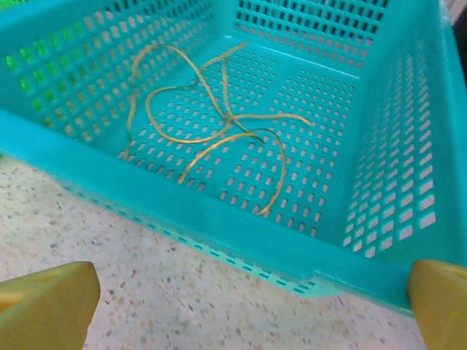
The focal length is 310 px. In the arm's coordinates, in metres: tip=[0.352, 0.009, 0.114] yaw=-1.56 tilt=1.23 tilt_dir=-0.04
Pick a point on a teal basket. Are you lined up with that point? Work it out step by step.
Teal basket: at (229, 223)
Going straight down, the gripper lands: below the picture
Offset right in the picture ≈ -0.007 m
Offset up in the picture ≈ 0.022 m
Picture right, in the arm's axes = (cos(yaw), sin(yaw)) = (cos(-1.56), sin(-1.56)) = (0.011, -1.000)
Picture up, in the arm's axes = (-sin(yaw), cos(yaw)) = (1.000, 0.011)
Move = offset right × picture right + offset up × picture up = -0.007 × (0.011, -1.000) + 0.022 × (1.000, 0.011) = (0.022, 0.007) m
Goal = tip + move = (0.352, 0.009) + (0.022, 0.007) = (0.374, 0.016) m
Length of the move = √(0.022² + 0.007²) = 0.023 m
Lined up (within 0.02 m)? 0.023 ≥ 0.02, so no
